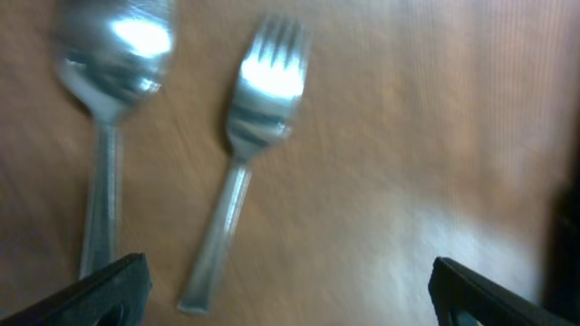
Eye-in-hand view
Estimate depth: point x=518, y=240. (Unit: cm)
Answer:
Point x=518, y=240 sits about 22.0 cm away.
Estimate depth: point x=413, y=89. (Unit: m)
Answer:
Point x=413, y=89 sits about 0.160 m away.
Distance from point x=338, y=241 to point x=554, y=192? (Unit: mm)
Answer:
161 mm or so.
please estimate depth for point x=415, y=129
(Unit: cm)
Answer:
I'd say 17.0 cm.
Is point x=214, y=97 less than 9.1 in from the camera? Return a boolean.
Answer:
True
